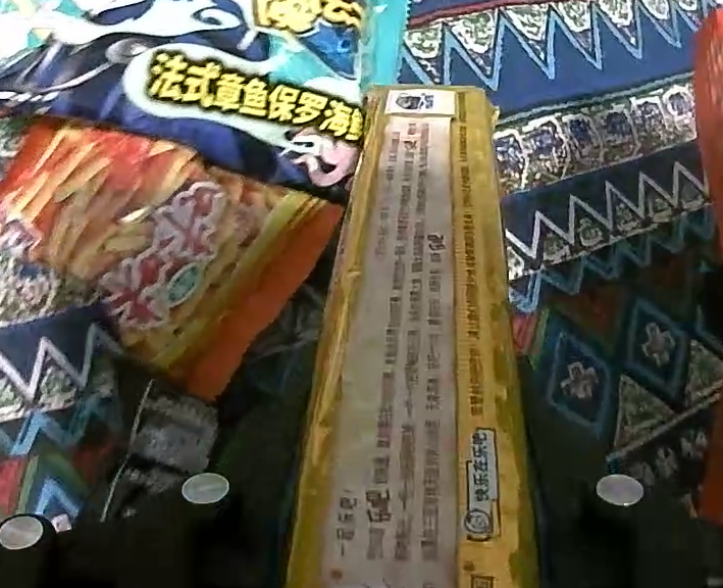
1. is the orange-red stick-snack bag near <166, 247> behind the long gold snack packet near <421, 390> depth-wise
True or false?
true
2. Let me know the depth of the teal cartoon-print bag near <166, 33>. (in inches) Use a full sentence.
The image puts the teal cartoon-print bag near <166, 33> at a depth of 6.4 inches.
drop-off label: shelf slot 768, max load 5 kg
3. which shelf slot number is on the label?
slot 768
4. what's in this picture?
a long gold packet with chinese text stands out in front of a robot gripper, with a couple of colorful snack bags beside it on a patterned cloth.
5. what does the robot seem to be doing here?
picking up or handling packaged snacks
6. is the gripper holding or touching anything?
it looks like it has a long yellow-gold packet between its dark fingers.
